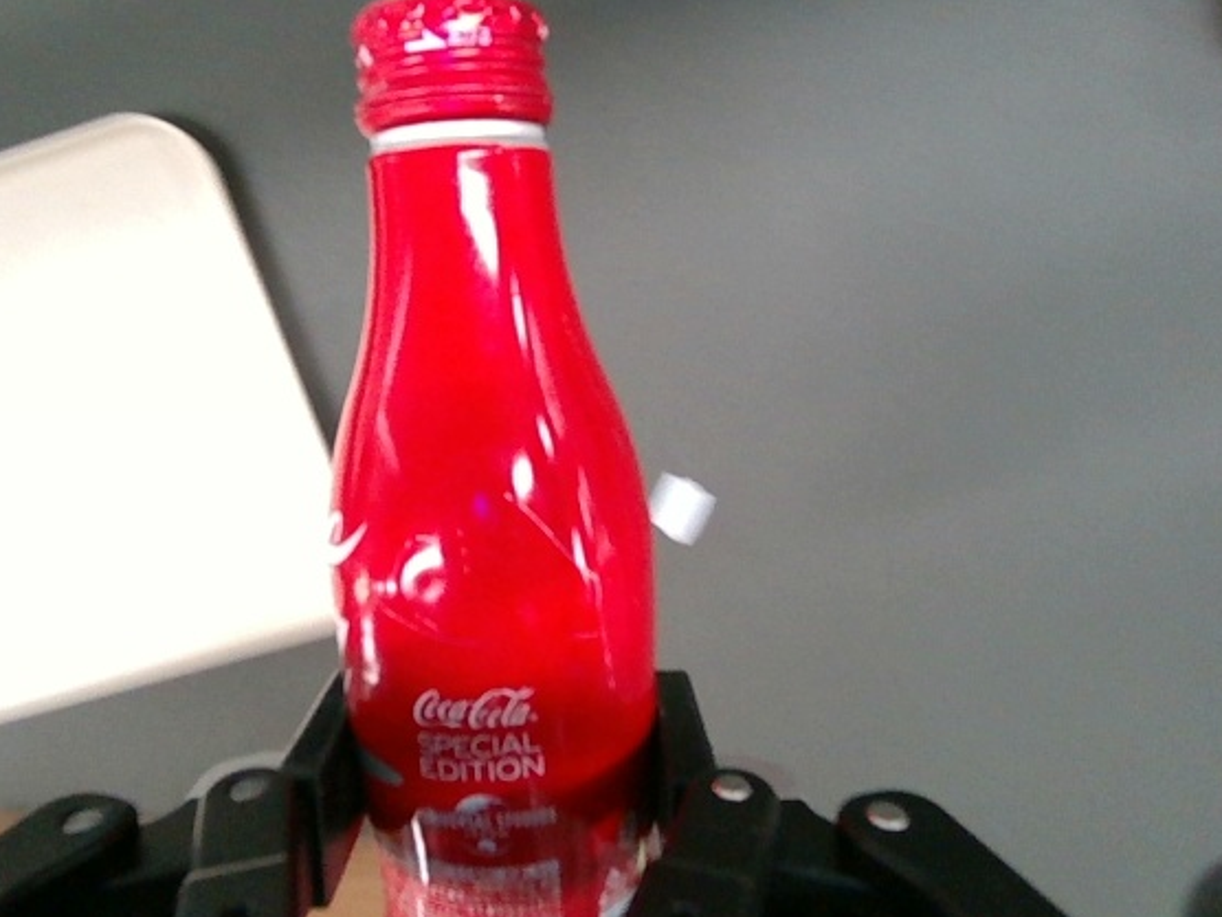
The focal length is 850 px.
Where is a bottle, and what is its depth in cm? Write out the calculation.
Location: (489, 513)
Opposite edges: (335, 477), (636, 460)
Apparent span = sqrt((636 - 335)^2 + (477 - 460)^2) = 301 px
Physical span ≈ 4.5 cm
Distance = focal length * physical span / apparent span = 850 * 4.5 / 301 = 12.7 cm
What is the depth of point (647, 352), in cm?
41.7
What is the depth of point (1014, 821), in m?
0.493
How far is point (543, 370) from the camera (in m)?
0.119
